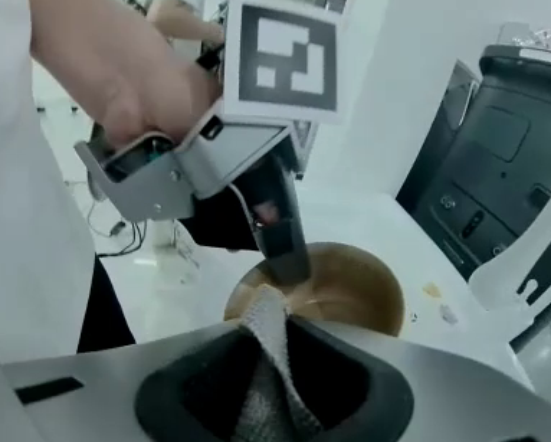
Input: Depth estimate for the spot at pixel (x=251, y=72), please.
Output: I'd say 10.3 cm.
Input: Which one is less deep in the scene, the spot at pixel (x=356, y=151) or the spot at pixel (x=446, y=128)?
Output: That would be the spot at pixel (x=356, y=151).
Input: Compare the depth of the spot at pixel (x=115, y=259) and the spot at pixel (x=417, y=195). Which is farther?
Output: Looks like the spot at pixel (x=115, y=259).
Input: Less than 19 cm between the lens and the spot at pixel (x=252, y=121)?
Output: yes
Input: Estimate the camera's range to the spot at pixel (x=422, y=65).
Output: That's 38.8 cm.
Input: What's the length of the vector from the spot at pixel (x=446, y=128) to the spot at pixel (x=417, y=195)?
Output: About 42.0 cm.
